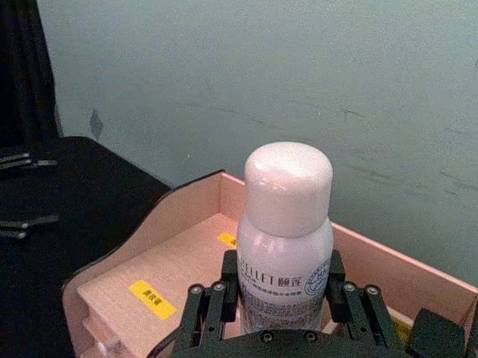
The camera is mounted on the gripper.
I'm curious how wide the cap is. About 0.031 metres
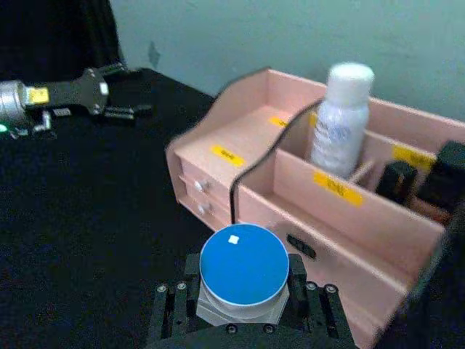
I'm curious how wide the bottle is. About 0.042 metres
